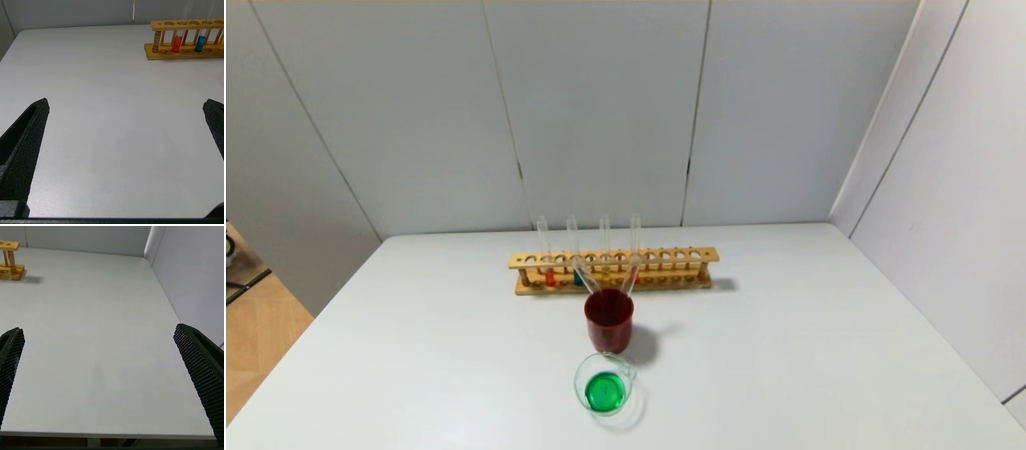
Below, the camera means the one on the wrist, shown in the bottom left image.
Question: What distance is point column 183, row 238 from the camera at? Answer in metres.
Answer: 0.499

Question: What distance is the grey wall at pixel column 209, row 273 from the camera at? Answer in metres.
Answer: 0.403

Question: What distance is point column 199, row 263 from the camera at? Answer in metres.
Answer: 0.433

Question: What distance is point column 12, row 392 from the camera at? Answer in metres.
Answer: 0.282

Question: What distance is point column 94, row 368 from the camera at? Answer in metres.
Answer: 0.345

